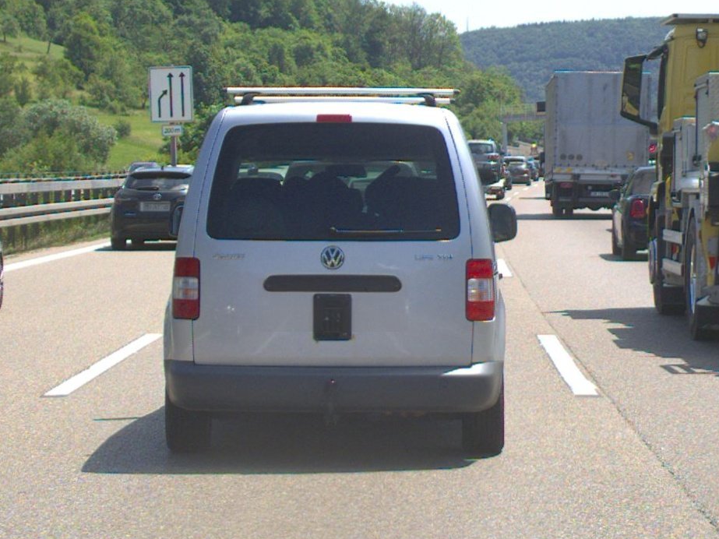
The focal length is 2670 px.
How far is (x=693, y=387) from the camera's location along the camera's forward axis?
17.8 metres

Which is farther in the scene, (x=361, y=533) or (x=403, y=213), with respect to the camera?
(x=403, y=213)

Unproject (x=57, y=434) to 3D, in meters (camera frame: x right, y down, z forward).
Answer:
(-1.67, 0.90, 14.82)

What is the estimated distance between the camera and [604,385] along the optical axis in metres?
17.8

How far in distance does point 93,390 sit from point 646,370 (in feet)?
13.5

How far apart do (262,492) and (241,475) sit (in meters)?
0.74

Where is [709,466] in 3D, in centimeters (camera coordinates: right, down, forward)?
(173, 97, 1317)

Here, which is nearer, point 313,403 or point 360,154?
point 313,403

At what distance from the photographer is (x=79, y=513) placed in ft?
37.9

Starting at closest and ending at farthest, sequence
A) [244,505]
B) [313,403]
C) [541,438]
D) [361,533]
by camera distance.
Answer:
1. [361,533]
2. [244,505]
3. [313,403]
4. [541,438]

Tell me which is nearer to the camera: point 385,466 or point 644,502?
point 644,502

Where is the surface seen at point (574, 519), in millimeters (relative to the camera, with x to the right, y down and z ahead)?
(911, 1050, 11339)

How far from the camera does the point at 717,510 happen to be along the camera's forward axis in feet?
37.9

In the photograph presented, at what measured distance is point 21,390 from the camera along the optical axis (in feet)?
57.3

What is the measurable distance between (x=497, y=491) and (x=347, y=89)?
2554 millimetres

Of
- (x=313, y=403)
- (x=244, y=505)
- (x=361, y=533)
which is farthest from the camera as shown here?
(x=313, y=403)

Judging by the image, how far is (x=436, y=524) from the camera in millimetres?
11200

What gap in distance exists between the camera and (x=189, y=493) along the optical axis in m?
12.1

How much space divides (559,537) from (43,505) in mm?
2382

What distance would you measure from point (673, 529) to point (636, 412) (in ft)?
16.6

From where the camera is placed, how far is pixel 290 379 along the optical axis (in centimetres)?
1287

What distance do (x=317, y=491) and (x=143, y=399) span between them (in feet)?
16.0

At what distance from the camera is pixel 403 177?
13.1m
